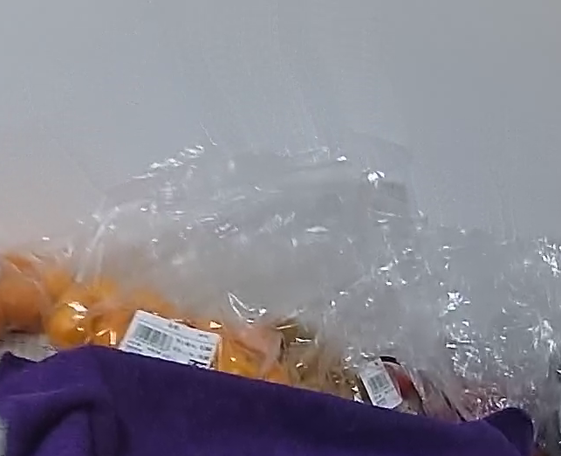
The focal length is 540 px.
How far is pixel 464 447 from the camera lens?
14.00 inches

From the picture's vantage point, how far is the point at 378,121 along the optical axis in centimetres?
47.6

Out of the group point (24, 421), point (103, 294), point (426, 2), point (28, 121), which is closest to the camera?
point (24, 421)

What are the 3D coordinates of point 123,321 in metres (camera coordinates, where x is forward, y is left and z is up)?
(0.329, 0.100, -0.060)

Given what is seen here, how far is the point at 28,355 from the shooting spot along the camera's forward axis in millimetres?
292

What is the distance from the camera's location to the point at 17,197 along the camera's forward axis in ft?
1.23

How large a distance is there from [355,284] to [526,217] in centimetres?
27.7

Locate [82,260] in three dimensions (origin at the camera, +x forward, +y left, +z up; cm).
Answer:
(34.2, 13.2, -2.0)

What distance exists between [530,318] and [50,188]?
392 millimetres

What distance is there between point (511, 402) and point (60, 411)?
364mm

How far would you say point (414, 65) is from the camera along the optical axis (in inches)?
18.79

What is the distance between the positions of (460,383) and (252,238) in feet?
0.67

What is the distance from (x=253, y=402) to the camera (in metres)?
0.29

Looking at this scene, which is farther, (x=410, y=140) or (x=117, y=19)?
(x=410, y=140)

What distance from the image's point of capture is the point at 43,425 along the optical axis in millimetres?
185

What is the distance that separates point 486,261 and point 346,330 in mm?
128

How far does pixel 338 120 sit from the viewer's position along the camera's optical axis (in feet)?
1.51

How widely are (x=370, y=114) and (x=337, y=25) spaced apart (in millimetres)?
81

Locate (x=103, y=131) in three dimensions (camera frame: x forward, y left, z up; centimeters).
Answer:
(39.1, 12.8, 7.7)

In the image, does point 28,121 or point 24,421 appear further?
point 28,121

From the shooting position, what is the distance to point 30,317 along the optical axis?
315 mm

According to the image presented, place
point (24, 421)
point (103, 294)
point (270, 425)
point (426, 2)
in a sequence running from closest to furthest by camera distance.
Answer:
point (24, 421)
point (270, 425)
point (103, 294)
point (426, 2)
